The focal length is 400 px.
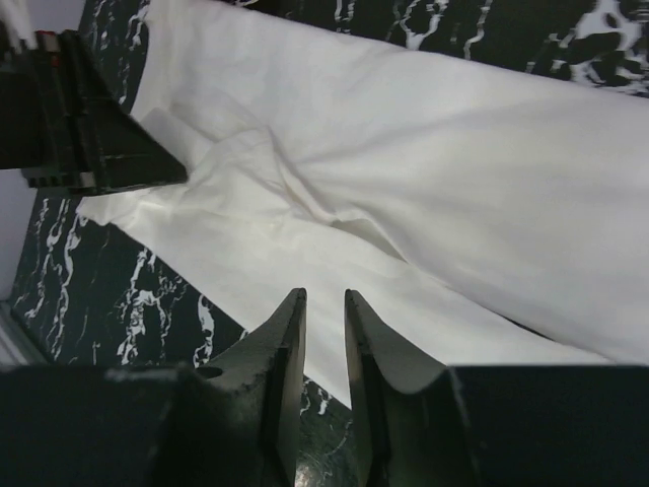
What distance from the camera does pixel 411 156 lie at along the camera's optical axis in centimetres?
24.7

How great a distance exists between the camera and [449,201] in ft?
0.76

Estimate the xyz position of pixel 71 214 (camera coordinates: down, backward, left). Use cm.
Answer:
(-3.8, -44.4, 29.0)

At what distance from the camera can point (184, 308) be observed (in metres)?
0.35

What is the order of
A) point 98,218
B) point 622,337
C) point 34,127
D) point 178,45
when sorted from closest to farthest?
1. point 622,337
2. point 34,127
3. point 178,45
4. point 98,218

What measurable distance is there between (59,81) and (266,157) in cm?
13.5

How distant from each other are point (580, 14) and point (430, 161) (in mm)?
106

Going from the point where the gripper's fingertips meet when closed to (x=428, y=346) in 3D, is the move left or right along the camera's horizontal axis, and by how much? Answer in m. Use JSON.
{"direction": "right", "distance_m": 0.061}

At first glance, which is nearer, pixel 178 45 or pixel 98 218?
pixel 178 45

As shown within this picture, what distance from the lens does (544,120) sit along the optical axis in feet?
0.70

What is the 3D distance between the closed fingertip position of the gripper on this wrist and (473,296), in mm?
114

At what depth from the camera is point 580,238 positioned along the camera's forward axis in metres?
0.20

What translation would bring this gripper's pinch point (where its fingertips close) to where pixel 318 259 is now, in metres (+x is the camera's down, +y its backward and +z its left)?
(-0.011, -0.128, 0.005)

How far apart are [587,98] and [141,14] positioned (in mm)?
397

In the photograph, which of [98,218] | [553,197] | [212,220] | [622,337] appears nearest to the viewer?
[622,337]

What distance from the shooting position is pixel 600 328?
0.639 ft

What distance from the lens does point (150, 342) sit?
0.38 m

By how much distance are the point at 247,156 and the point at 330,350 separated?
0.16 meters

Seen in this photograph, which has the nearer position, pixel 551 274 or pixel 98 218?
pixel 551 274

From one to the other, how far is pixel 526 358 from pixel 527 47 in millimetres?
171

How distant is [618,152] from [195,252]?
293 millimetres

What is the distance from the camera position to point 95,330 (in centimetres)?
42.1

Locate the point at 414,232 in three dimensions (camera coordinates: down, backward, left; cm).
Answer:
(-0.9, -24.3, -5.2)

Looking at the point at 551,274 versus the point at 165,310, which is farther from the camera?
the point at 165,310

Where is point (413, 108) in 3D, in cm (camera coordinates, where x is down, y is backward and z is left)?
(-8.7, -24.6, -5.2)

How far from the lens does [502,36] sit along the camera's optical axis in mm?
225

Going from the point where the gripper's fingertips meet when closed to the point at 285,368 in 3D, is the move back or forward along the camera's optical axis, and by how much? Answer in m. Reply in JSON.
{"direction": "back", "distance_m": 0.070}
